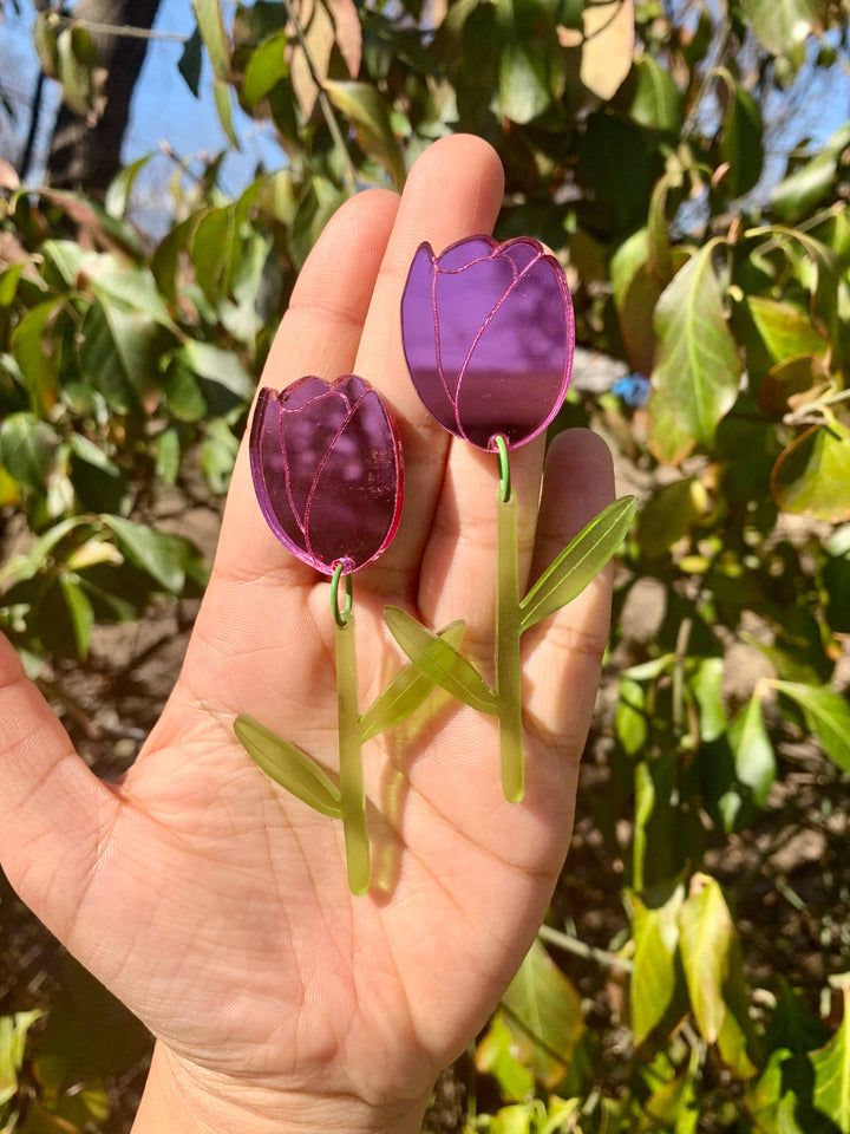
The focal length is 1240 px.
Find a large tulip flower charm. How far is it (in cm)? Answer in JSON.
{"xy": [499, 406], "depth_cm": 22.4}
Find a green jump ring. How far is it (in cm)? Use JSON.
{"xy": [503, 467], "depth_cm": 21.8}
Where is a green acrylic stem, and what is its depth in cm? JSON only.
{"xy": [508, 652], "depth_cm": 21.9}
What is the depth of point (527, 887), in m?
0.23
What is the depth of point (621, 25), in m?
0.26
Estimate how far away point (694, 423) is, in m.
0.24
